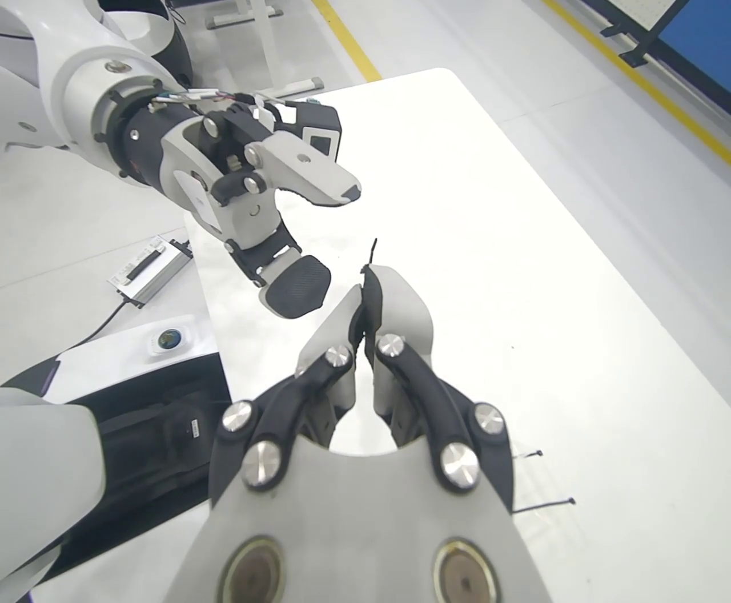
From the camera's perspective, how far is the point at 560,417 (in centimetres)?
32.8

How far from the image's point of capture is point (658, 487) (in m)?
0.306

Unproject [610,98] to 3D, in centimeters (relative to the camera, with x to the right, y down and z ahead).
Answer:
(135.3, -108.4, 146.5)

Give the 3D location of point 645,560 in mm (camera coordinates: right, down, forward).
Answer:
(304, 304, 281)

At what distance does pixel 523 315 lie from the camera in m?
0.371

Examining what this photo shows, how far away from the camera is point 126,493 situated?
0.493 metres

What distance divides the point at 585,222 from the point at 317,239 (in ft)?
4.501

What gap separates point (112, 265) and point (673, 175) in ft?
8.735

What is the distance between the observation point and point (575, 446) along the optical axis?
1.043 ft

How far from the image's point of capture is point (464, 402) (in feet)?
0.250

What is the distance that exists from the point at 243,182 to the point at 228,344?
10.45 inches

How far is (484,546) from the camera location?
0.046 metres

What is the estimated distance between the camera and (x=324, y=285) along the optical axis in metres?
0.221

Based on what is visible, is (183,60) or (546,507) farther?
(183,60)

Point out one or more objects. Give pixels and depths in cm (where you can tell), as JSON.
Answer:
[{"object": "table", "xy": [514, 227], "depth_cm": 42.2}, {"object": "zip tie", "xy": [373, 251]}]

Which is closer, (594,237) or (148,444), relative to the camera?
(148,444)

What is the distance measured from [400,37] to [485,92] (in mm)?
655

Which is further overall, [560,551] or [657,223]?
[657,223]
